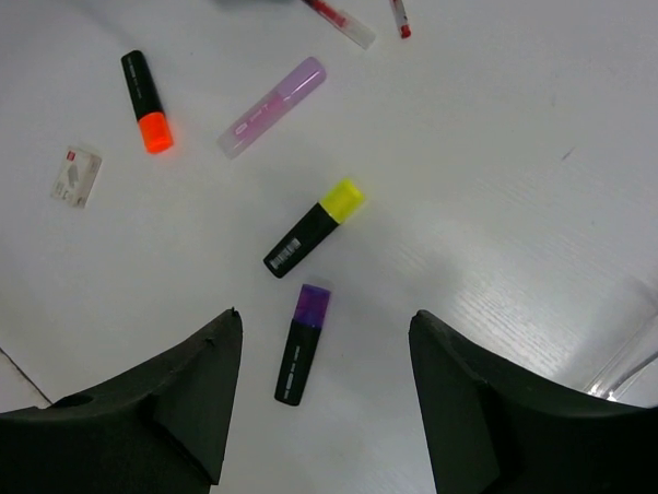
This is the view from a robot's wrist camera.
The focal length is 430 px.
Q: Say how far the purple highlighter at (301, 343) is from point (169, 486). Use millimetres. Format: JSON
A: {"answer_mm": 287}
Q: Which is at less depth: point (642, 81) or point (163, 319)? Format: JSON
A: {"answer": "point (642, 81)"}
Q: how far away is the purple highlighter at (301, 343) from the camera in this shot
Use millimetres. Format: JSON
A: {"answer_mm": 365}
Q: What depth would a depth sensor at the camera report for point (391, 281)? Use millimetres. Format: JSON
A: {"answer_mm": 366}
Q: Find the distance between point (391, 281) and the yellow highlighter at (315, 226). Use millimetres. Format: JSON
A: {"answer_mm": 80}
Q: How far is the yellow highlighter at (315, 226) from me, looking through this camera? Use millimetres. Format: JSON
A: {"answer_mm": 370}
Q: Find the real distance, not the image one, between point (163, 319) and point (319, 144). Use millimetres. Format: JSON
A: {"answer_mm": 222}
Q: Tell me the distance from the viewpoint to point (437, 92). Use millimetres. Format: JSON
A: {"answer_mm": 367}
